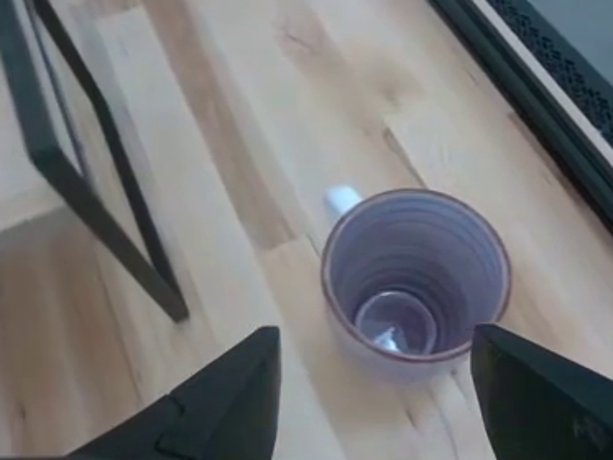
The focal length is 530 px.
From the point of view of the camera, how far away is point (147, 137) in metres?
0.412

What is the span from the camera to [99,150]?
0.408m

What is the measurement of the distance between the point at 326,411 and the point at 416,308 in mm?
84

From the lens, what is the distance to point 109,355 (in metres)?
0.333

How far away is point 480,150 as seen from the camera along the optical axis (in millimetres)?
393

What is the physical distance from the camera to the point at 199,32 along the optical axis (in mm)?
462

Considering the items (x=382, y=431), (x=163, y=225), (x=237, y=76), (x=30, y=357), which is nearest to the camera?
(x=382, y=431)

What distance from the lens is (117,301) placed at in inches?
13.77

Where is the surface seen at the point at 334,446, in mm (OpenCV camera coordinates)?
(16, 125, 301)

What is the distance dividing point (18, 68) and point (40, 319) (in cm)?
19.8

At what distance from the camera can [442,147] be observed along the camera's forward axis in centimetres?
39.6

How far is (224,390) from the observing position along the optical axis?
7.6cm

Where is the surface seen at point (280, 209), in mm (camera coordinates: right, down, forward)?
(-18, -14, 377)

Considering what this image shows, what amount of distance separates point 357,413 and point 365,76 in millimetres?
262

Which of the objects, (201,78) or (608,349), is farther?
(201,78)

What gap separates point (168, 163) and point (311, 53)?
0.151 metres

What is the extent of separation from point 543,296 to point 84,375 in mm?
294

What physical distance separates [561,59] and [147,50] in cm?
61.0

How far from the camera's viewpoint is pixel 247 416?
7.7 cm

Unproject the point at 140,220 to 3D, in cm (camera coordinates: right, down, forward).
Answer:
(-11.6, -0.6, 37.7)

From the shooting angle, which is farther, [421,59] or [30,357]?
[421,59]

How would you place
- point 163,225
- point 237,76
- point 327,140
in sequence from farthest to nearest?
point 237,76 > point 327,140 > point 163,225

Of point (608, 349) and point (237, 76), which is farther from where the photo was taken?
point (237, 76)
